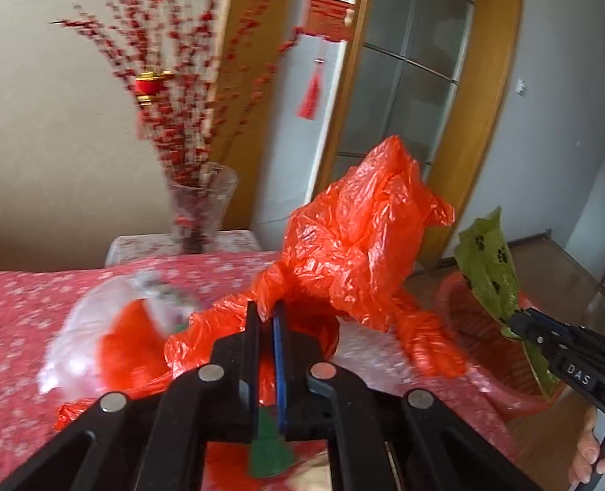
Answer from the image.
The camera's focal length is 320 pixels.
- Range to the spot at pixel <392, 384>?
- ~29.5 cm
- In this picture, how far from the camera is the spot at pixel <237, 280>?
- ~37.1 cm
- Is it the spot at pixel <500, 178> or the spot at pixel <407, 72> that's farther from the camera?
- the spot at pixel <500, 178>
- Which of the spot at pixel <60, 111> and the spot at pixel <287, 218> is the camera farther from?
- the spot at pixel <287, 218>
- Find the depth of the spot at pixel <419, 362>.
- ~31.5 cm
